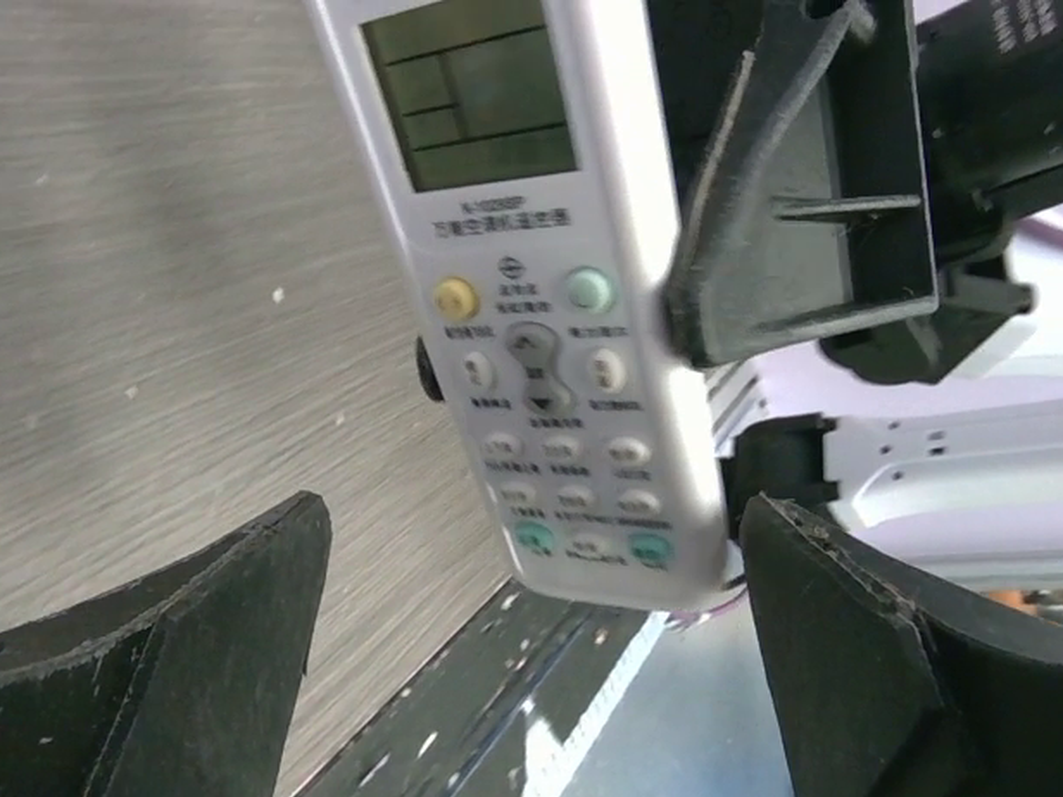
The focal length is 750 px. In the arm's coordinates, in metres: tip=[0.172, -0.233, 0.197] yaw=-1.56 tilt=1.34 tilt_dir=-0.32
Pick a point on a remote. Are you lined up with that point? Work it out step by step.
Remote: pixel (497, 90)
Going straight down, the gripper lands at: (545, 507)
Gap right in the picture: about -0.051 m
Gap up in the picture: about 0.050 m
Picture right, in the arm's axes = (cos(yaw), sin(yaw)) = (cos(-1.56), sin(-1.56)) = (0.011, -1.000)
Picture up, in the arm's axes = (-sin(yaw), cos(yaw)) = (1.000, 0.011)
Move = gap right * picture right + gap up * picture up = -0.051 * (0.011, -1.000) + 0.050 * (1.000, 0.011) = (0.049, 0.052) m
New position = tip + move = (0.172, -0.233) + (0.049, 0.052) = (0.221, -0.181) m
Length of the move = sqrt(0.049^2 + 0.052^2) = 0.071 m
Lined up (within 0.02 m)? 0.071 >= 0.02, so no
